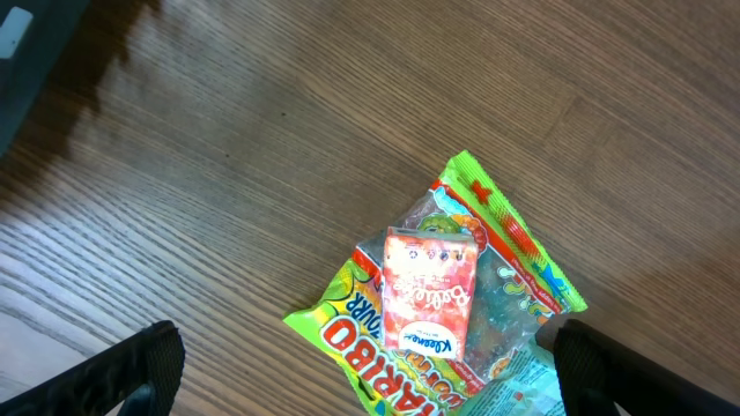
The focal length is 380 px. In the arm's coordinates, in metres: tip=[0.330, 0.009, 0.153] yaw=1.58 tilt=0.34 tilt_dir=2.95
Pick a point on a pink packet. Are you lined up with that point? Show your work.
Pink packet: pixel (430, 259)
Spot straight below the gripper: (353, 227)
Gap right in the image ≈ 0.041 m
Gap up in the image ≈ -0.008 m
Image right, in the arm's axes = (cos(yaw), sin(yaw)) = (cos(1.58), sin(1.58)) = (-0.009, 1.000)
Image up, in the arm's axes = (-sin(yaw), cos(yaw)) = (-1.000, -0.009)
Move = gap right × image right + gap up × image up = 0.041 × (-0.009, 1.000) + (-0.008) × (-1.000, -0.009) = (0.008, 0.041) m
Goal = tip + move = (0.330, 0.009) + (0.008, 0.041) = (0.338, 0.050) m
Length of the move = √(0.008² + 0.041²) = 0.042 m
Lined up (within 0.02 m)? 0.042 ≥ 0.02, so no
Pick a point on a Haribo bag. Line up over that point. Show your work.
Haribo bag: pixel (407, 383)
Spot straight below the gripper: (353, 227)
Gap right in the image ≈ 0.036 m
Gap up in the image ≈ -0.101 m
Image right, in the arm's axes = (cos(yaw), sin(yaw)) = (cos(1.58), sin(1.58)) = (-0.009, 1.000)
Image up, in the arm's axes = (-sin(yaw), cos(yaw)) = (-1.000, -0.009)
Move = gap right × image right + gap up × image up = 0.036 × (-0.009, 1.000) + (-0.101) × (-1.000, -0.009) = (0.101, 0.037) m
Goal = tip + move = (0.330, 0.009) + (0.101, 0.037) = (0.431, 0.046) m
Length of the move = √(0.101² + 0.037²) = 0.108 m
Lined up to begin with (within 0.02 m)? 0.108 ≥ 0.02, so no
